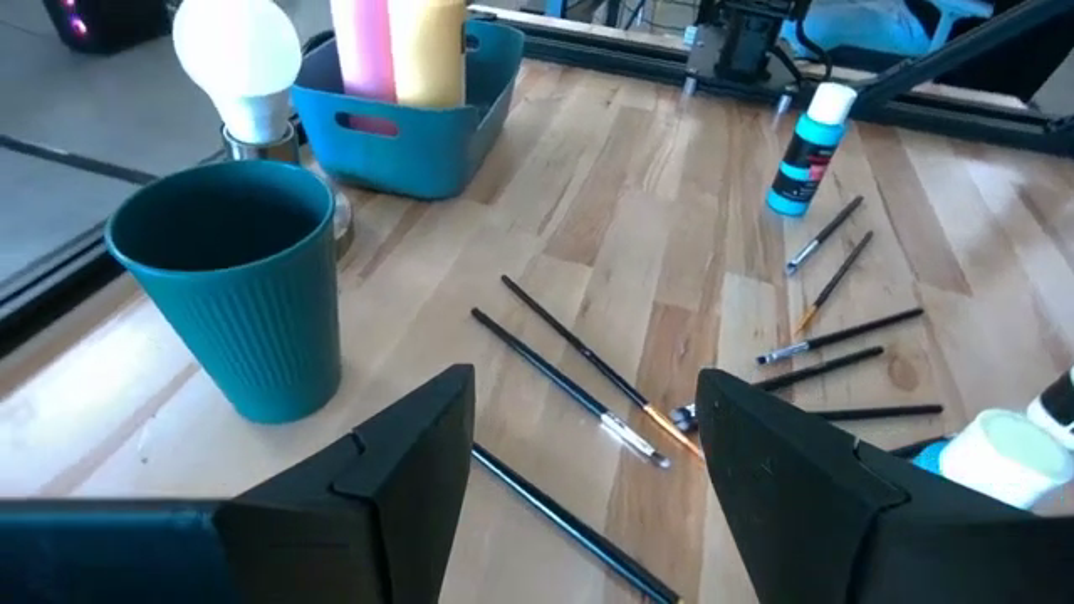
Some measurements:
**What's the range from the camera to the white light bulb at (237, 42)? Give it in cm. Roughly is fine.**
27 cm

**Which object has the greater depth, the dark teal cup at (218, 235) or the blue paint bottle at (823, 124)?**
the blue paint bottle

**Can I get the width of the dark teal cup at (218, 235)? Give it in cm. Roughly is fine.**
8 cm

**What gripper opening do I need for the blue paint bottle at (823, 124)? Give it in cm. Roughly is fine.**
3 cm

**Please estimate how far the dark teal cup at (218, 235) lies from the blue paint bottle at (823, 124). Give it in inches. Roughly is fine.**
16 in

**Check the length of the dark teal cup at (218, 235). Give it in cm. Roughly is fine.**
11 cm

